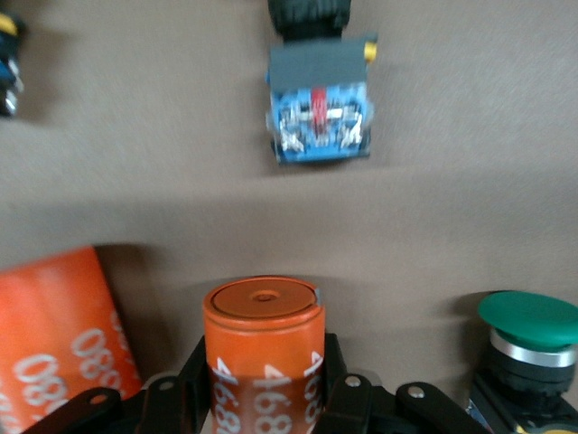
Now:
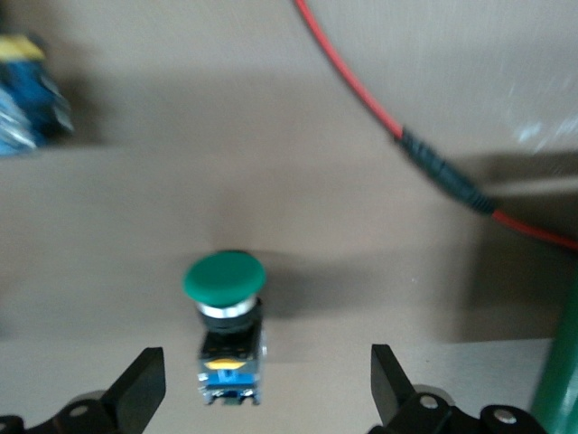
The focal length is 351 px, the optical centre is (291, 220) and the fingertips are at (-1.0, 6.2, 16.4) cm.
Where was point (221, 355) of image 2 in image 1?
[554, 425]
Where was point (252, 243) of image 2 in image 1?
[531, 284]
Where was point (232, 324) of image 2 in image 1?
[563, 377]
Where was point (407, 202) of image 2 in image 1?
out of view
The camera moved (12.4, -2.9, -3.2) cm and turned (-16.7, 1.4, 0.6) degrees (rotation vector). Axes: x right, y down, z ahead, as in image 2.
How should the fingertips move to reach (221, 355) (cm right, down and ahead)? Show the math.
In image 1: (554, 425)
Lens distortion: small
Corrected for the turn = (554, 425) rotated by (16.7, -1.4, -0.6) degrees = (515, 300)
Parallax in x = 515 - 221 = 294 px
Pixels from centre = 515 - 291 = 224 px
Depth = (focal length · move right - pixels from centre · move ahead) / parallax = (351 · 12.4 - 224 · (-3.2)) / 294 = (4352.4 - (-716.8)) / 294 = 5069.2 / 294 = 17.2 cm
Right of the camera = (x - centre x) · depth / focal length = (221 - 291) · 17.2 / 351 = -3.4 cm
Down from the camera = (y - centre y) · depth / focal length = (355 - 220) · 17.2 / 351 = 6.6 cm
Offset = (right, down, depth) - fingertips = (-3.4, 6.6, 17.2) - (-1.0, 6.2, 16.4) = (-2.4, 0.4, 0.8) cm
Would the fingertips close on that exact spot? maybe
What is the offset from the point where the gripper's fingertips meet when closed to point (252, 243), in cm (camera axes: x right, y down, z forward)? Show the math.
In image 1: (531, 284)
Lens distortion: small
Corrected for the turn = (531, 284) rotated by (16.7, -1.4, -0.6) degrees = (517, 178)
Parallax in x = 517 - 252 = 265 px
Pixels from centre = 517 - 291 = 226 px
Depth = (focal length · move right - pixels from centre · move ahead) / parallax = (351 · 12.4 - 226 · (-3.2)) / 265 = (4352.4 - (-723.2)) / 265 = 5075.6 / 265 = 19.2 cm
Right of the camera = (x - centre x) · depth / focal length = (252 - 291) · 19.2 / 351 = -2.1 cm
Down from the camera = (y - centre y) · depth / focal length = (243 - 220) · 19.2 / 351 = 1.3 cm
Offset = (right, down, depth) - fingertips = (-2.1, 1.3, 19.2) - (-1.0, 6.2, 16.4) = (-1.1, -4.9, 2.8) cm
Would the fingertips close on that exact spot? no
